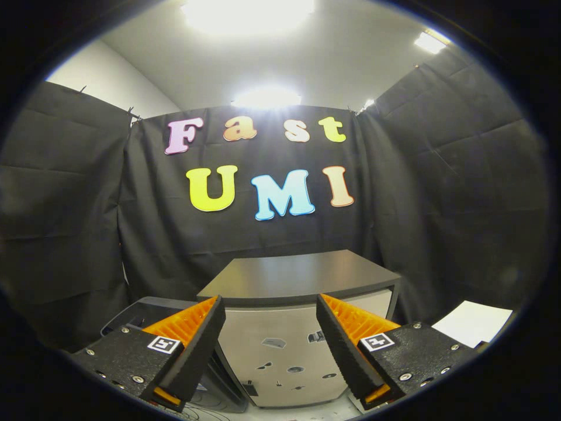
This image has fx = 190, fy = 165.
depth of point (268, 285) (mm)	335
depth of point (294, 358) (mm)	264
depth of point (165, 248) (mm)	969
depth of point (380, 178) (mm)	1079
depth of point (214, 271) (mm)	1010
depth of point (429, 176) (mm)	720
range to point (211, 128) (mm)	1176
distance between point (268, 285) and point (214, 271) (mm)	802
